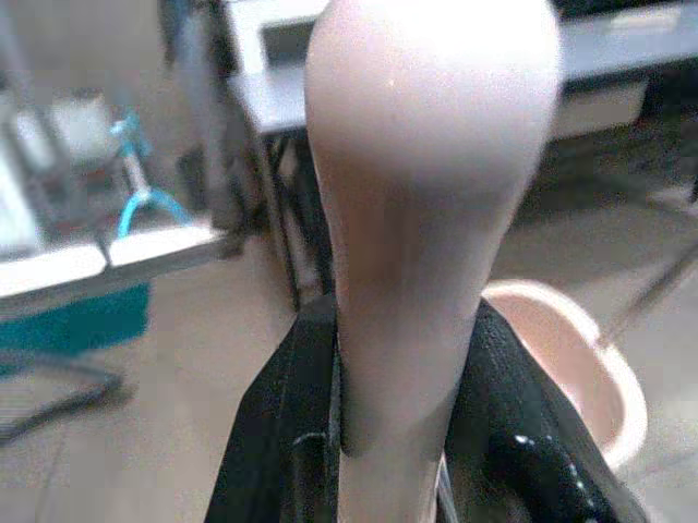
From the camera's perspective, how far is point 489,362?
2.58 inches

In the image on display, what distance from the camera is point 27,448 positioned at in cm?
93.6

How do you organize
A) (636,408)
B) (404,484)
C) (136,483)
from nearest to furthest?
(404,484) → (636,408) → (136,483)

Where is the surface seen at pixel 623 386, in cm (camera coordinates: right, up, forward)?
(28.7, -13.5, 47.5)

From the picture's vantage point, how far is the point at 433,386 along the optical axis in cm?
6.7

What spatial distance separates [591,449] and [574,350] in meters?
0.540

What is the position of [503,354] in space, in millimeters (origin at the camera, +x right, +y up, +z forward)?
(22, -14, 67)

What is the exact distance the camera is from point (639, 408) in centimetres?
45.7

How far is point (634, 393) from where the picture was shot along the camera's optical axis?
1.537 feet

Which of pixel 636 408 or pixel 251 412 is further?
pixel 636 408

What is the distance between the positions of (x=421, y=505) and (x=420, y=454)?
2.4 cm

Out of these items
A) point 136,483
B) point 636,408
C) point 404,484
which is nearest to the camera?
point 404,484

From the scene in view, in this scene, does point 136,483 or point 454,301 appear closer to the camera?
point 454,301

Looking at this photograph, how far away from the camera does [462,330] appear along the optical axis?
0.208 feet

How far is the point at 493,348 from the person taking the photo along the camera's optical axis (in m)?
0.068

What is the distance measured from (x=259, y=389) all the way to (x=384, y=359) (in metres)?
0.019

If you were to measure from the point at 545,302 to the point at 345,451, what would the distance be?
20.61 inches

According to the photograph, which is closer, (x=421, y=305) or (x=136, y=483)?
(x=421, y=305)

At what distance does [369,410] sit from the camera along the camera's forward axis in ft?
0.235

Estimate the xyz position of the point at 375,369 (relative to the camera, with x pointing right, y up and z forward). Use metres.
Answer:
(0.003, -0.016, 0.066)

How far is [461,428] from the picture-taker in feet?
0.219
